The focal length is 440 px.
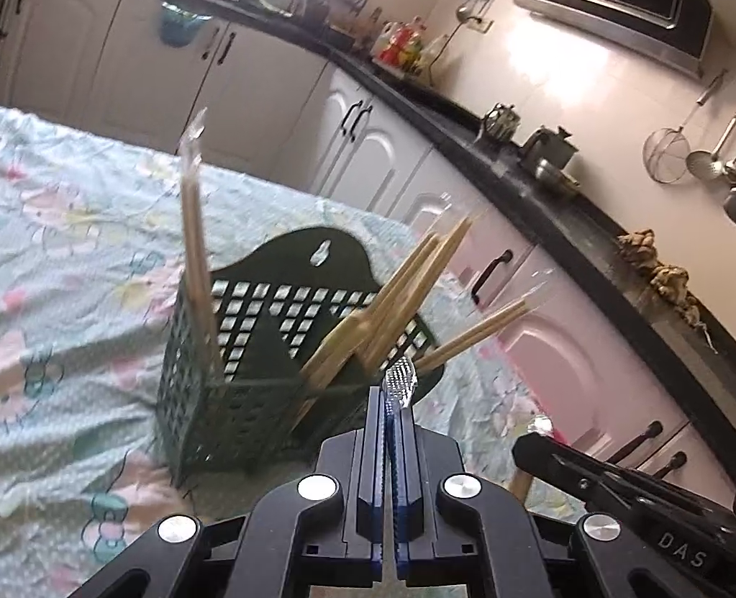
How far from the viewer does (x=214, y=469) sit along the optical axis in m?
0.28

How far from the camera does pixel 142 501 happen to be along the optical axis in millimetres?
232

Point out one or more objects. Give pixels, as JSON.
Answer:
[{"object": "wrapper", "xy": [401, 378]}]

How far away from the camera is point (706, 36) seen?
0.77 metres

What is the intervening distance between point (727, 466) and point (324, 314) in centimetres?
52.7

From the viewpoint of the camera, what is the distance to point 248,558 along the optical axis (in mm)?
59

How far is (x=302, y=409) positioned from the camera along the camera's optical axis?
28.8 cm

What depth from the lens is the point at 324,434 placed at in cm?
30.6

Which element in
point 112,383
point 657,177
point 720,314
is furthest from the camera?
point 657,177

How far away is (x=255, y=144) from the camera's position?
1658 mm

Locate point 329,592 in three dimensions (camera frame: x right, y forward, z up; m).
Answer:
(-0.026, 0.246, -0.193)

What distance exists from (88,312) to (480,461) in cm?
39.3

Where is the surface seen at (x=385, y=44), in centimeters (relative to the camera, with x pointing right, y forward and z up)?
(7.3, 172.9, 111.8)

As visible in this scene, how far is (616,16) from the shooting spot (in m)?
1.03

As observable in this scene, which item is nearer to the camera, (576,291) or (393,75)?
(576,291)

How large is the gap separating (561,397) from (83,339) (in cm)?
63.2

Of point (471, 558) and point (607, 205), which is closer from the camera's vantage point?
point (471, 558)

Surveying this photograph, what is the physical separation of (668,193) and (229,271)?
3.923ft
